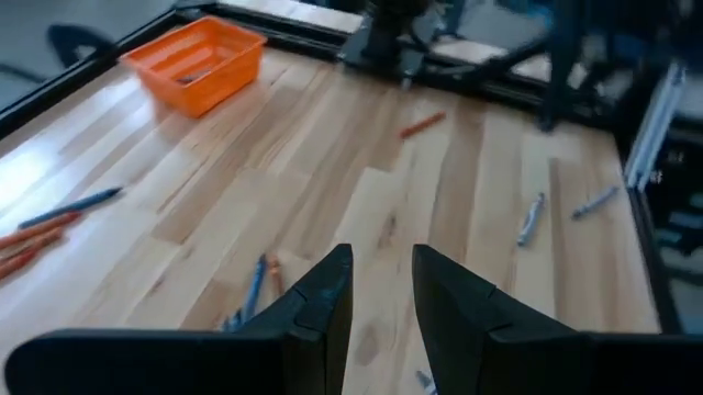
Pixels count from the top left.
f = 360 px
**Question:** If this photo were printed as a transparency, would the blue crayon located at (99,198) appear on the left or right when viewed face-down?
**Answer:** Right.

**Question:** Suppose the blue crayon located at (99,198) is centered in the frame; which way should the camera turn to center the grey crayon located at (611,192) instead, right or left?
**Answer:** Right.

**Question:** If someone blew on the grey crayon located at (611,192) from the side facing away from the middle of the photo, which way would it drift in the image, left or right?
**Answer:** Left.

